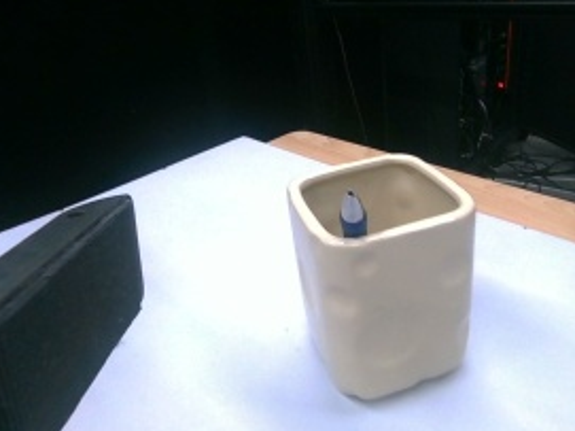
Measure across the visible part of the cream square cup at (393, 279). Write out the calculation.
Physical span ≈ 12.6 cm
Edge pixels: (373, 159), (411, 385)
Span in the image = √((411 − 373)² + (385 − 159)²) = 229 px
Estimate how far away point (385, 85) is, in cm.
144.5
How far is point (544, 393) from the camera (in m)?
0.246
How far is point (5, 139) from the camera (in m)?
1.019
